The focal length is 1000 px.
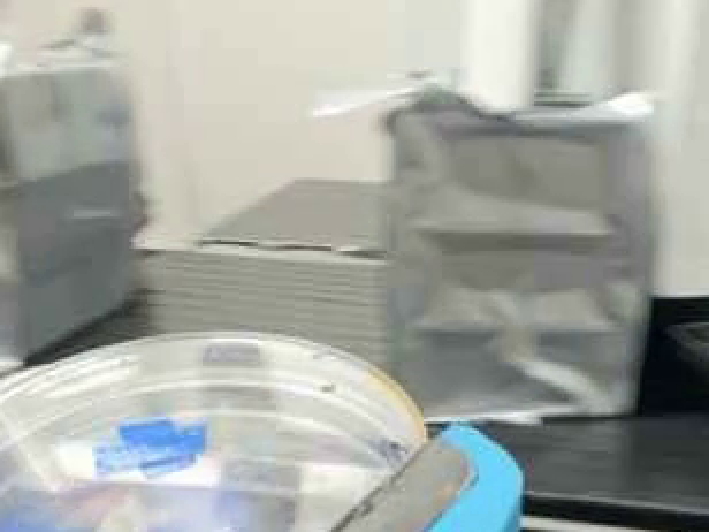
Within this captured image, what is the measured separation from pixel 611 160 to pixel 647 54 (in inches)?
2.10

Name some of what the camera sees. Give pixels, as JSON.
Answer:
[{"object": "petri dish", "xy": [222, 523]}]

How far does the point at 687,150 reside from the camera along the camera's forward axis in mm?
365

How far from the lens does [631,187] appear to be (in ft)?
1.14

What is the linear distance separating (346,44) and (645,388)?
86.7 cm

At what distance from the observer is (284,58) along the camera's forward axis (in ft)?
4.03

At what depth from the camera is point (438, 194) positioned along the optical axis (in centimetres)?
35.0

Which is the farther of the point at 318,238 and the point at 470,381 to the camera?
the point at 318,238

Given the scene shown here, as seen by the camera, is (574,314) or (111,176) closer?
(574,314)

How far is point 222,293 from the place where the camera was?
0.55 metres

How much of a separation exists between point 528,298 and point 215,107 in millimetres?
959

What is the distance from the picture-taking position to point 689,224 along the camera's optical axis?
37.3 centimetres

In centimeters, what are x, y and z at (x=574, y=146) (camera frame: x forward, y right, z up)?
(34.4, 7.6, 4.1)

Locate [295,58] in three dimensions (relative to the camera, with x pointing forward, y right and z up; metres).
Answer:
(1.225, -0.066, 0.241)

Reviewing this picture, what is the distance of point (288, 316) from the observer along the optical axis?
0.51 meters

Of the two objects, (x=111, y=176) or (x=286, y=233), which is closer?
(x=111, y=176)

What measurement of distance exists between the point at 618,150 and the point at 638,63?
0.05 meters

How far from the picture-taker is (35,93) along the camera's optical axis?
1.408 feet
